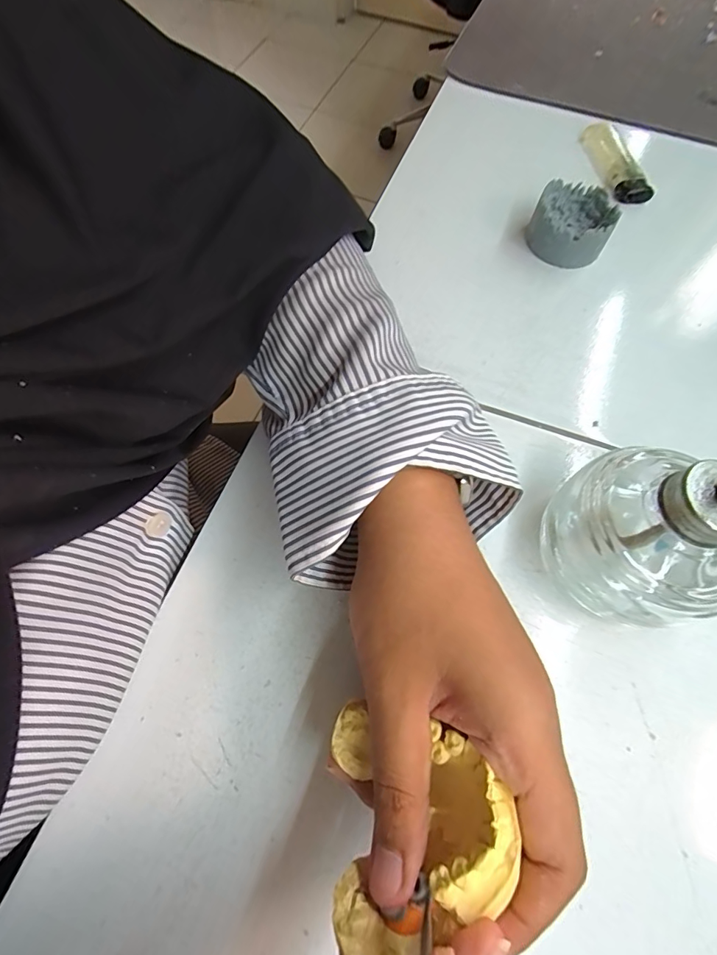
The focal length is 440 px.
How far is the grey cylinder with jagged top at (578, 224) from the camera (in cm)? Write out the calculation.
Edge pixels: (591, 185), (553, 266)
Physical size: about 5.7 cm
Size in the image = sqrt((591 - 553)^2 + (266 - 185)^2) = 89 px
Depth = focal length * physical size / size in the image = 440 * 5.7 / 89 = 28.2 cm
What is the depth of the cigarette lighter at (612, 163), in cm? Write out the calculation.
Edge pixels: (589, 124), (638, 204)
Physical size: about 6.9 cm
Size in the image = sqrt((638 - 589)^2 + (204 - 124)^2) = 94 px
Depth = focal length * physical size / size in the image = 440 * 6.9 / 94 = 32.3 cm
